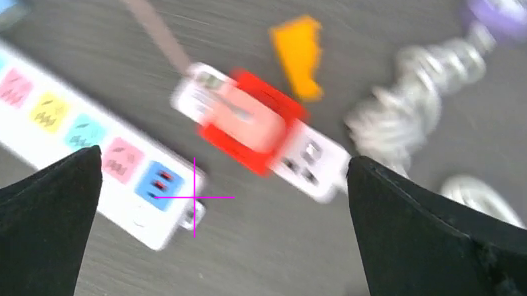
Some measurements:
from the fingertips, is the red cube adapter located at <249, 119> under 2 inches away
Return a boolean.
false
